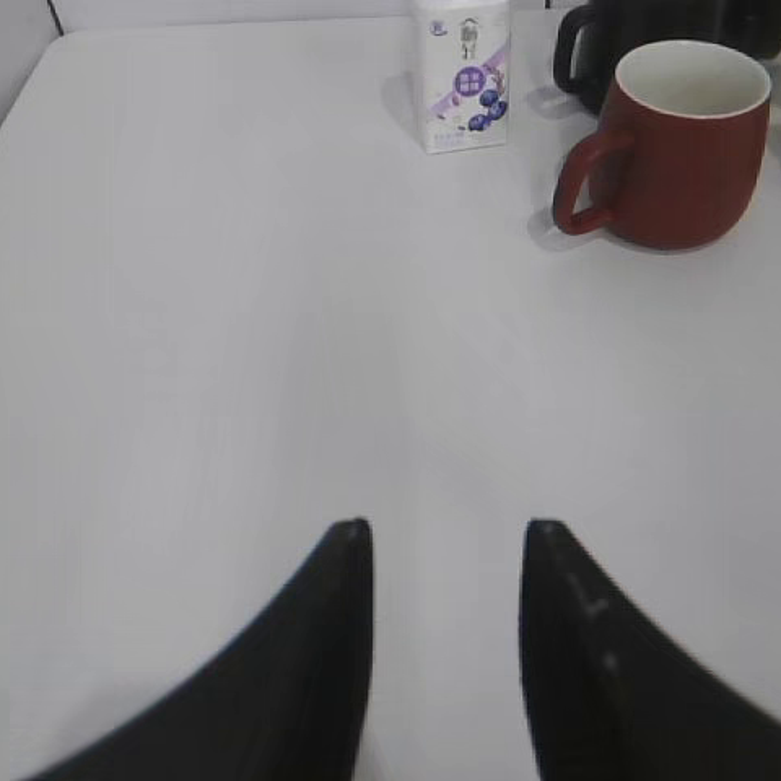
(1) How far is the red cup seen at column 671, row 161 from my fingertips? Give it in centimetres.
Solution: 33.4
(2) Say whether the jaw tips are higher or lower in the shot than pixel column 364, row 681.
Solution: higher
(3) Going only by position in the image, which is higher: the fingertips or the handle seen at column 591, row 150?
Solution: the handle seen at column 591, row 150
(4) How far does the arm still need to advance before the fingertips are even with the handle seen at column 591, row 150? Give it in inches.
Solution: 12.6
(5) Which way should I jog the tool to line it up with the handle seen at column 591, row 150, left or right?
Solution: right
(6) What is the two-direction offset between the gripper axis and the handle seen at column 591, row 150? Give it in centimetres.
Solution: 7.8 right, 3.0 up
